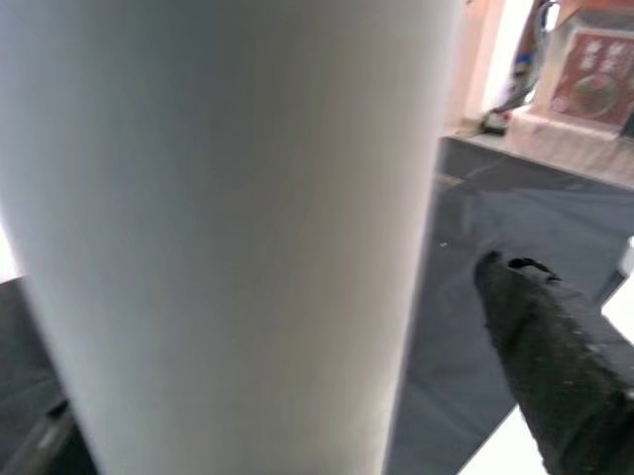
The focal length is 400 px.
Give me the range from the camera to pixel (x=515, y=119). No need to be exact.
The depth is 40 in.
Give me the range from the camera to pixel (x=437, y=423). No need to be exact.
The depth is 12 in.
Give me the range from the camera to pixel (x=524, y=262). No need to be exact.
The depth is 4 in.
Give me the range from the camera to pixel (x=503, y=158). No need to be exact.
The depth is 32 in.
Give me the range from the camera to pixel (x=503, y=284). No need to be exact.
The depth is 3 in.
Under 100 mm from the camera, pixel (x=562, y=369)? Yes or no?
Yes.
